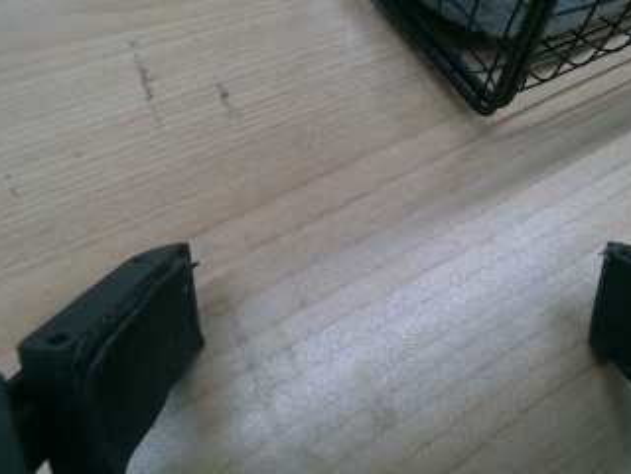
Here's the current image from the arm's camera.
Prompt: i need the depth for point <290, 392>
[a] 0.065 m
[b] 0.093 m
Response: [b]

Prompt: closest to cam between point <367, 376> and point <314, 109>?
[a] point <367, 376>
[b] point <314, 109>
Response: [a]

Prompt: Which is farther out, point <58, 85> or point <559, 164>?
[a] point <58, 85>
[b] point <559, 164>
Response: [a]

Prompt: Distance of point <85, 78> from the lens?
[a] 1.072 m
[b] 0.141 m
[c] 0.277 m
[d] 0.545 m
Response: [b]

